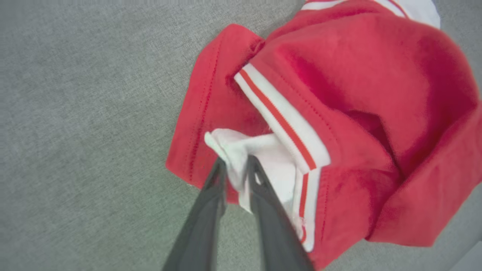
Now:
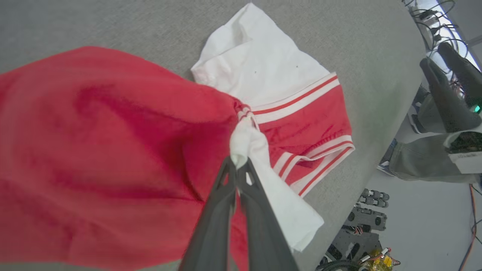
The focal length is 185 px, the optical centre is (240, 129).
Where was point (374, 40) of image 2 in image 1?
out of view
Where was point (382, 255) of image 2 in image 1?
out of view
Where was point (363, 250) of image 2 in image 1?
out of view
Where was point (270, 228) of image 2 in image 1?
on the gripper
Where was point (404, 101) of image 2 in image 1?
out of view
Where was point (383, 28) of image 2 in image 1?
out of view
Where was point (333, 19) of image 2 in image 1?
out of view
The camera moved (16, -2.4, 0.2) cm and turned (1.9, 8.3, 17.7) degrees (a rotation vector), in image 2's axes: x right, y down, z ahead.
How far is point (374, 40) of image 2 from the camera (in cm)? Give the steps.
Match in image 1: out of view, so can't triangulate
Depth by eye ≈ 27.9 cm
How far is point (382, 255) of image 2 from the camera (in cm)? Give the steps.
Match in image 1: out of view, so can't triangulate
Depth by eye ≈ 53.2 cm
